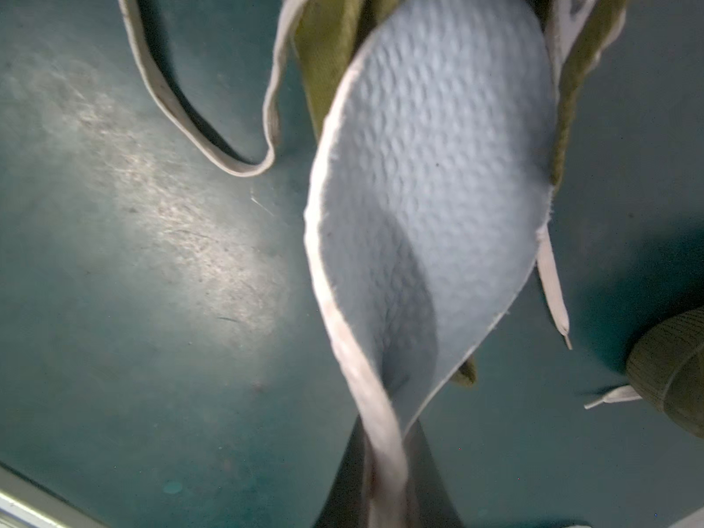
Depth estimate for the surface at column 411, row 446, please. 80 millimeters
Depth estimate for the surface at column 60, row 241, please. 162 millimeters
Depth estimate for the surface at column 249, row 396, please. 203 millimeters
Depth estimate for the surface at column 618, row 360, please. 228 millimeters
Depth estimate for the surface at column 25, row 85, please. 139 millimeters
Depth estimate for the surface at column 161, row 148, please. 151 millimeters
